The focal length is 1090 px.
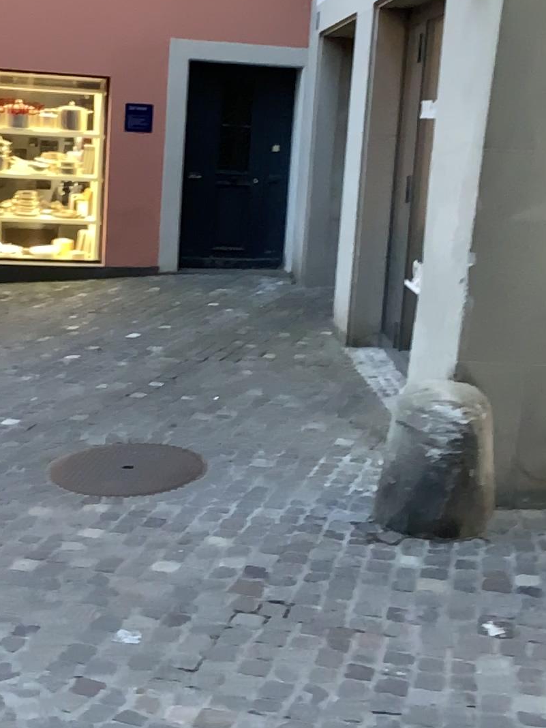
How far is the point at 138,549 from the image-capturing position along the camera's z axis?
13.3ft

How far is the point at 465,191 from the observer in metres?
4.29

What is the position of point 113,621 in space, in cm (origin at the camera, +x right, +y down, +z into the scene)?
(-50, 79, 347)

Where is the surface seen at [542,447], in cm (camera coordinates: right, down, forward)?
(109, 33, 451)

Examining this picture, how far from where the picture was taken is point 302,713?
9.75ft

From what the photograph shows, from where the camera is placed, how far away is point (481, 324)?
4.40 meters

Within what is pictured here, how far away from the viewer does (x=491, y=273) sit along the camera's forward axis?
14.3 feet

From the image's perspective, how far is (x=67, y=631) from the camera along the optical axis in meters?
3.39

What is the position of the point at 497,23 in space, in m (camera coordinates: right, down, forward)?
(0.88, -1.33, 4.20)

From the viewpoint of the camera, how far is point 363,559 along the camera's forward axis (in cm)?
402

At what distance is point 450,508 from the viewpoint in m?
4.25

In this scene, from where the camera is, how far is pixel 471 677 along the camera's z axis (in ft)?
10.5
